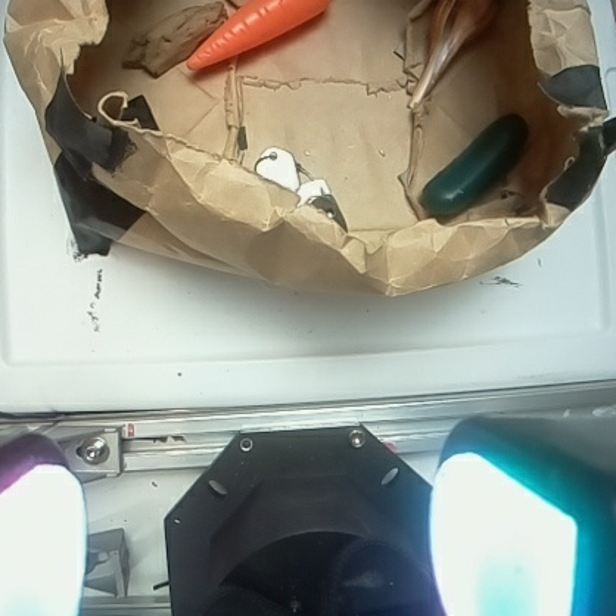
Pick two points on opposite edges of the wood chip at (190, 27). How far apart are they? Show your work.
Physical span: about 7.5 cm
Opposite edges: (127, 68), (229, 3)
Apparent span = sqrt((229 - 127)^2 + (68 - 3)^2) = 121 px
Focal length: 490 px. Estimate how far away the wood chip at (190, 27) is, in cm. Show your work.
Distance from the camera = focal length * physical span / apparent span = 490 * 7.5 / 121 = 30.4 cm
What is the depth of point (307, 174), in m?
0.289
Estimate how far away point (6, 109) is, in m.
0.296
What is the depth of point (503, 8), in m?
0.265
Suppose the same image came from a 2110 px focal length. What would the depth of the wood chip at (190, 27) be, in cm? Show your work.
Distance from the camera = focal length * physical span / apparent span = 2110 * 7.5 / 121 = 130.8 cm
